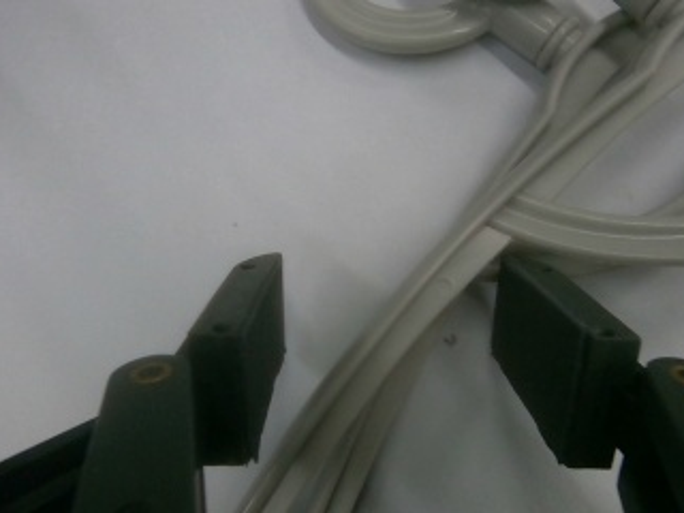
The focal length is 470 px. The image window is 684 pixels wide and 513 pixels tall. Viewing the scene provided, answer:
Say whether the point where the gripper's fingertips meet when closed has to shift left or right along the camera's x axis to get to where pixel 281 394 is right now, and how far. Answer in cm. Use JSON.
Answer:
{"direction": "left", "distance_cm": 2.5}

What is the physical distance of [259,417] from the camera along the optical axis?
0.077 meters

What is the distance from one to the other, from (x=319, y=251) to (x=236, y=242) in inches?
0.85

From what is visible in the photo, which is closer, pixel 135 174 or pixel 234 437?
pixel 234 437

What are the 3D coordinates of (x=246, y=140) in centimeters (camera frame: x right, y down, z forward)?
(-2.5, -3.1, 12.3)

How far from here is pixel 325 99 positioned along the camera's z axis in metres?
0.123

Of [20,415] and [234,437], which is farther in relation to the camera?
[20,415]

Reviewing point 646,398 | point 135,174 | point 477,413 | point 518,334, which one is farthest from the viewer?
point 135,174

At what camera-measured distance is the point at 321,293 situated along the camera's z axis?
114 mm

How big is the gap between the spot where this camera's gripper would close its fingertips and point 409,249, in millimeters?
12

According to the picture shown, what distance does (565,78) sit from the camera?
0.108 meters

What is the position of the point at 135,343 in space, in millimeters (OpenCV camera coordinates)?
(-52, 22, 117)

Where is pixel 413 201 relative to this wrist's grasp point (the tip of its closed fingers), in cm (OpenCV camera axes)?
(0.8, -2.2, 0.3)

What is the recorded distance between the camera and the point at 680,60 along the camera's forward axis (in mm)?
95

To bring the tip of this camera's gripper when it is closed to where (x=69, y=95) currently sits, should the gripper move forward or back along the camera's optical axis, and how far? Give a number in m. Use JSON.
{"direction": "forward", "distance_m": 0.020}

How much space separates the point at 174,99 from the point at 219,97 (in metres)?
0.013

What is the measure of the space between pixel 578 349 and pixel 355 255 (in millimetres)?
59

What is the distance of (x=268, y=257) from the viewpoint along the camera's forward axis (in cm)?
11.3

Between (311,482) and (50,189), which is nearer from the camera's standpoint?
(311,482)

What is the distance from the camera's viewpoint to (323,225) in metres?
0.117

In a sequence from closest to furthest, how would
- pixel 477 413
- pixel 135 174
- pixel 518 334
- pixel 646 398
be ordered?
pixel 646 398 < pixel 518 334 < pixel 477 413 < pixel 135 174

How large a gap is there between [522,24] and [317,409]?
102mm

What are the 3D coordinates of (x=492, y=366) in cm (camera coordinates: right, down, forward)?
(3.5, 2.5, 10.6)

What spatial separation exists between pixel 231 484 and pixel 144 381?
0.054 meters

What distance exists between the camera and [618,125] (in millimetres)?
95

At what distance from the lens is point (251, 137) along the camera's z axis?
0.123m
